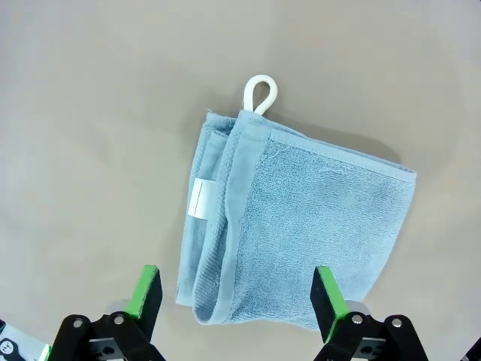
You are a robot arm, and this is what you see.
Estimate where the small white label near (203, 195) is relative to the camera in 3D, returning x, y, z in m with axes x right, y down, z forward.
(-0.029, 0.007, 0.205)
